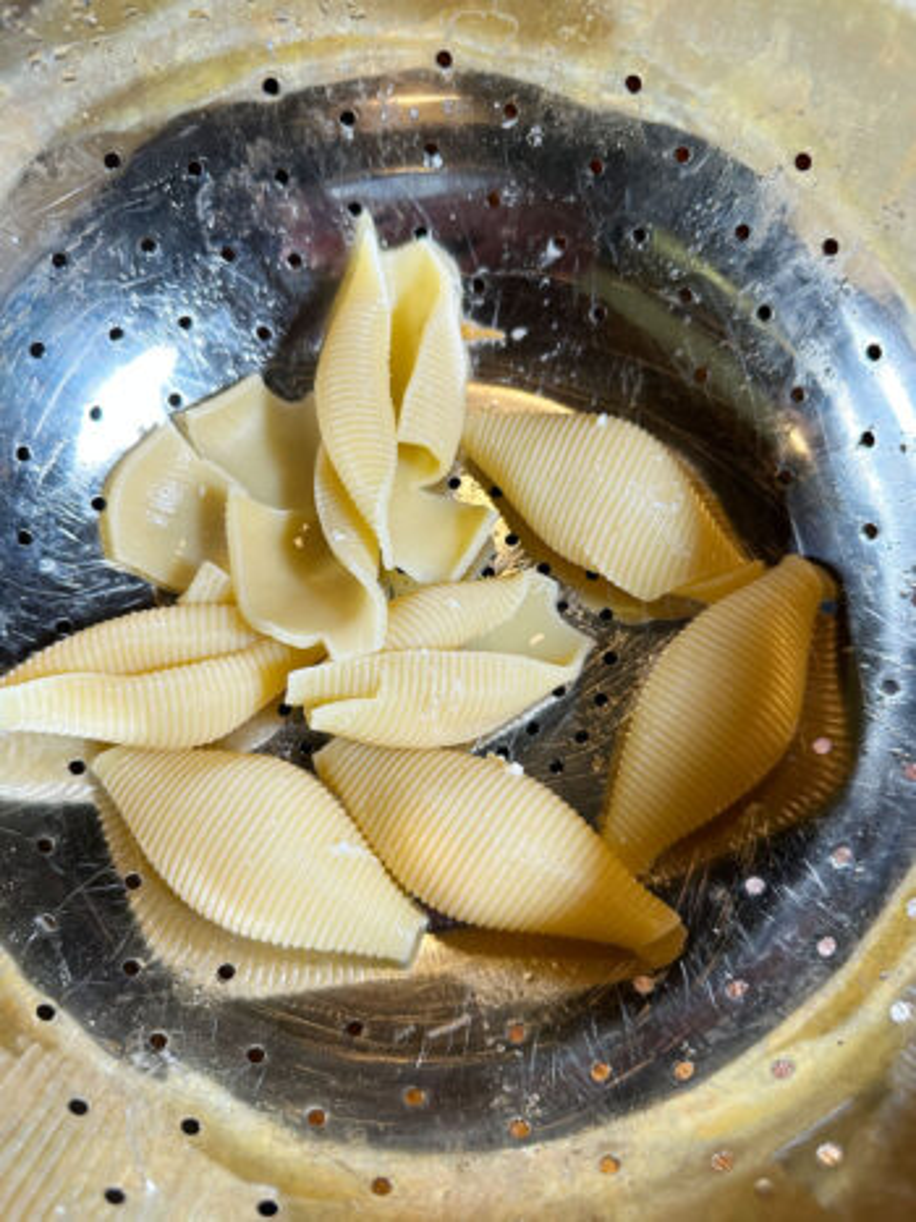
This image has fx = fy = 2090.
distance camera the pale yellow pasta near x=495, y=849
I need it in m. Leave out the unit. 0.33
